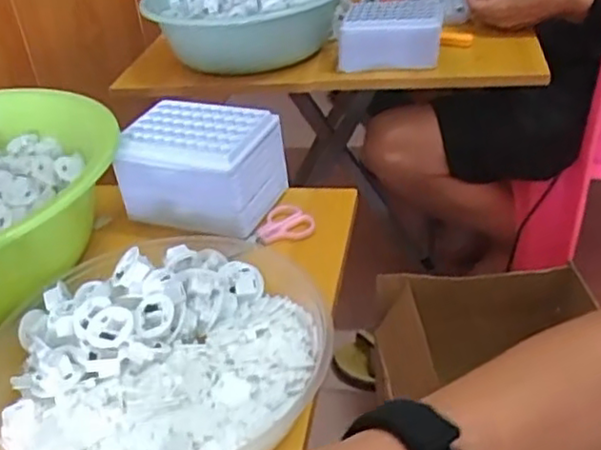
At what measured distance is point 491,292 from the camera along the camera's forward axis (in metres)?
0.910

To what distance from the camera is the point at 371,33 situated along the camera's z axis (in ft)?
2.827

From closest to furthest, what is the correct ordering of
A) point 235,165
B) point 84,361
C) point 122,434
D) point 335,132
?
point 122,434 < point 84,361 < point 235,165 < point 335,132

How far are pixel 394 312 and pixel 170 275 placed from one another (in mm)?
481

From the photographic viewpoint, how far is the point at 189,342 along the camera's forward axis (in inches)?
18.86

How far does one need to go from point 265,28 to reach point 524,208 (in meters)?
0.475

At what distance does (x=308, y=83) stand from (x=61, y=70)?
0.583 meters

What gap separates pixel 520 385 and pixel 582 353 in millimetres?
37

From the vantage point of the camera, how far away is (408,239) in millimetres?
1208

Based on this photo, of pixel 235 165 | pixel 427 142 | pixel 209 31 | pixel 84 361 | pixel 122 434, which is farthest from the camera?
pixel 427 142

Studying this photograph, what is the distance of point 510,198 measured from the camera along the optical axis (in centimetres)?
104.0

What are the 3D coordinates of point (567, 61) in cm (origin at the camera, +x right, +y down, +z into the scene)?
(36.6, -22.6, 93.8)

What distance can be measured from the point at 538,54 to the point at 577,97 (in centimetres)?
8.8

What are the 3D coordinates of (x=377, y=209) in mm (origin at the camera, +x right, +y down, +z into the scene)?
(136, -27, 1189)

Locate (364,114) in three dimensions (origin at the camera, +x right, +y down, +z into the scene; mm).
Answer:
(105, -183, 1108)

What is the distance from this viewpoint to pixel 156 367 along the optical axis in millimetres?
438

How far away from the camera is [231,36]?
86.3 cm

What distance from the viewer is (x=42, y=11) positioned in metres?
1.124

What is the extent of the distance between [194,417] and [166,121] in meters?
0.299

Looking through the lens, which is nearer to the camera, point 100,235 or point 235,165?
point 235,165

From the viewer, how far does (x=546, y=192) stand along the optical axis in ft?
3.308

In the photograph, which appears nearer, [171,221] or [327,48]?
[171,221]
